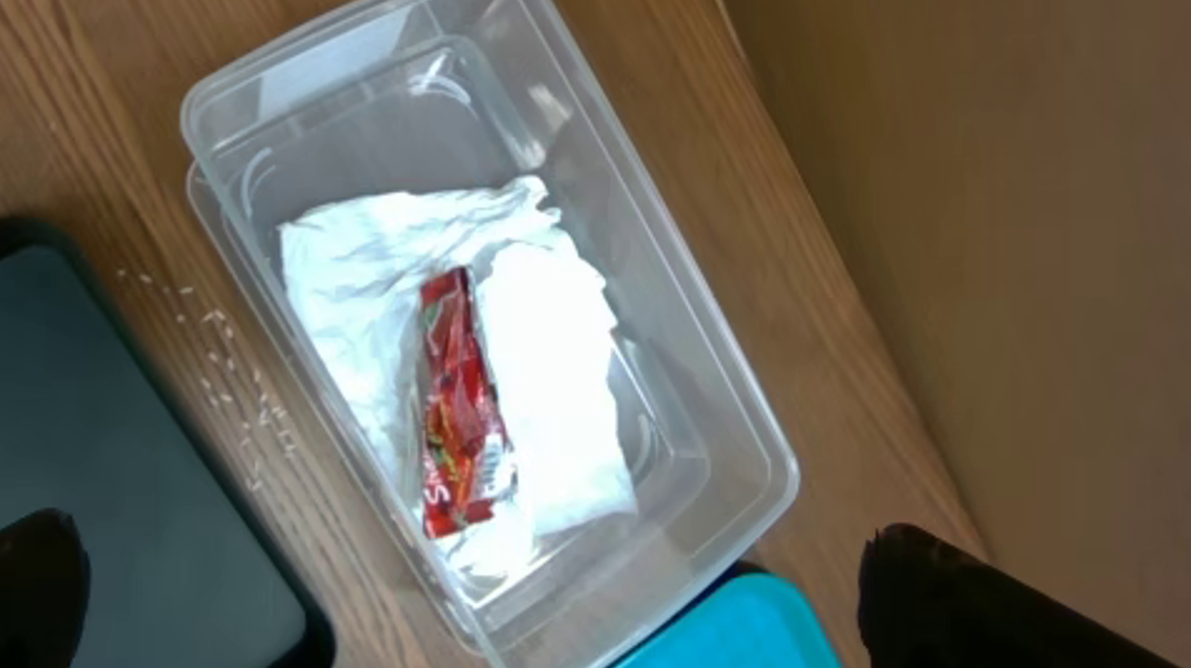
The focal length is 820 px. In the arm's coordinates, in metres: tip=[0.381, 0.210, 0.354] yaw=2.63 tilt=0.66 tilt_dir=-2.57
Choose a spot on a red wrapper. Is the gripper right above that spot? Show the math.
Red wrapper: at (466, 454)
Spot straight below the gripper: (241, 404)
Offset right in the image ≈ 0.106 m
Offset up in the image ≈ -0.022 m
Image right, in the arm's axes = (cos(yaw), sin(yaw)) = (cos(2.63), sin(2.63)) = (-0.872, 0.490)
Image up, in the arm's axes = (-sin(yaw), cos(yaw)) = (-0.490, -0.872)
Move = offset right × image right + offset up × image up = 0.106 × (-0.872, 0.490) + (-0.022) × (-0.490, -0.872) = (-0.082, 0.071) m
New position = tip + move = (0.381, 0.210) + (-0.082, 0.071) = (0.299, 0.281) m
Distance to move = √((-0.082)² + 0.071²) = 0.108 m
Lined up (within 0.02 m)? 0.108 ≥ 0.02, so no
